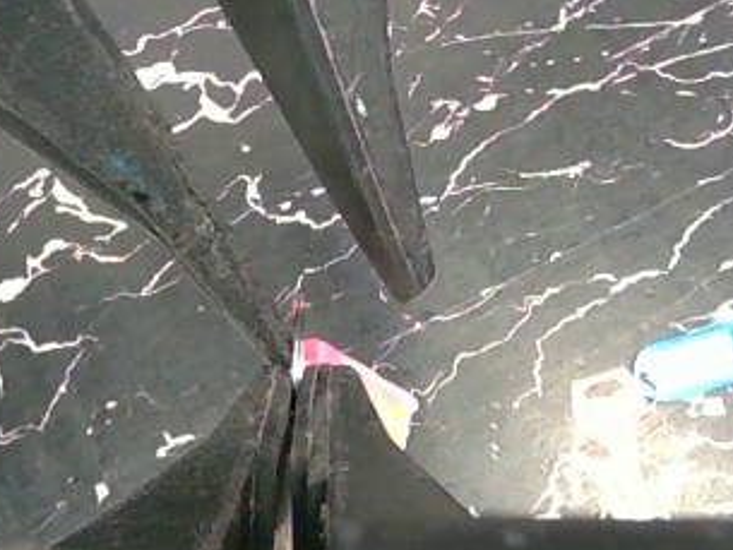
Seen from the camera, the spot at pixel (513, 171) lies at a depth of 37.6 centimeters.
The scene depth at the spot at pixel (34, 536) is 37.0 centimeters.
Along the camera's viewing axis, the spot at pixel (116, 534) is 8.0 centimeters out.
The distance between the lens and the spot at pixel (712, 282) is 35.2 centimeters.
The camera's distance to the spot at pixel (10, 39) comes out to 10.3 centimeters.
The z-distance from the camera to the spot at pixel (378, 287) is 37.3 centimeters.
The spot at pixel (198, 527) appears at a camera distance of 8.3 centimeters.
